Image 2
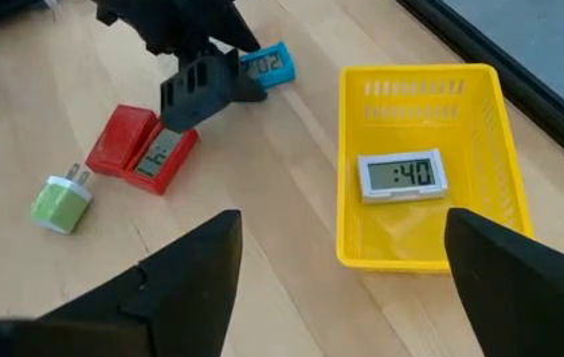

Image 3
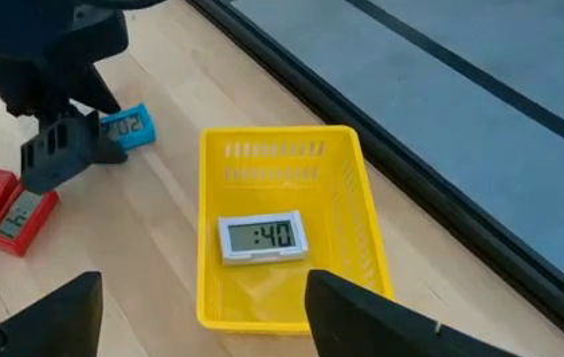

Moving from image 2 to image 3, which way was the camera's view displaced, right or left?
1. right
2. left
1
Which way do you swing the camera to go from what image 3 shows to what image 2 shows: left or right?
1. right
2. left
2
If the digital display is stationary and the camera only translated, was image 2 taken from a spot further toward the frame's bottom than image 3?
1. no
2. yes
2
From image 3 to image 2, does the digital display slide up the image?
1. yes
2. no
1
